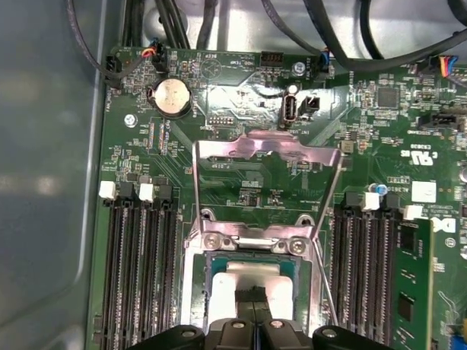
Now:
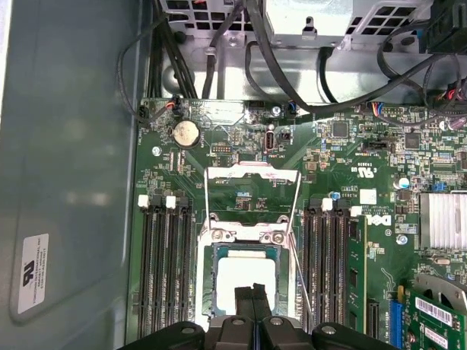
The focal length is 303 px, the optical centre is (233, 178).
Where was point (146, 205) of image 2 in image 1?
[111, 196]
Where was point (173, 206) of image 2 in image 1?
[149, 198]
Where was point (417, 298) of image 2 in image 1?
out of view
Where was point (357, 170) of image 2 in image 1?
[409, 154]
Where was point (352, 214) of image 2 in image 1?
[407, 217]
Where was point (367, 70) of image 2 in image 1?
[425, 18]
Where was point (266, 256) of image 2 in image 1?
[280, 272]
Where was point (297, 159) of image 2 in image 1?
[326, 137]
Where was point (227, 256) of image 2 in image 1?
[225, 269]
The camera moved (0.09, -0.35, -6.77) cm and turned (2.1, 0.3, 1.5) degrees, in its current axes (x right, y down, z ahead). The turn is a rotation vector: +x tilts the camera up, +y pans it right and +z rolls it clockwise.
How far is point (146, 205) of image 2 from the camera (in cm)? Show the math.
In image 1: (111, 196)
Lens distortion: small
Without the rotation = (111, 196) rotated by (-2.1, -0.3, -1.5) degrees = (109, 210)
Disparity in x = 109 - 146 = -37 px
Pixels from centre = 109 - 233 = -124 px
Depth = (focal length · move right - pixels from centre · move ahead) / disparity = (303 · 0.09 - (-124) · (-6.77)) / (-37) = (27.27 - 839.48) / (-37) = -812.21 / (-37) = 22.0 cm
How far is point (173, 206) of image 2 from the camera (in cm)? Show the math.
In image 1: (149, 198)
Lens distortion: small
Without the rotation = (149, 198) rotated by (-2.1, -0.3, -1.5) degrees = (148, 211)
Disparity in x = 148 - 173 = -25 px
Pixels from centre = 148 - 233 = -85 px
Depth = (focal length · move right - pixels from centre · move ahead) / disparity = (303 · 0.09 - (-85) · (-6.77)) / (-25) = (27.27 - 575.45) / (-25) = -548.18 / (-25) = 21.9 cm
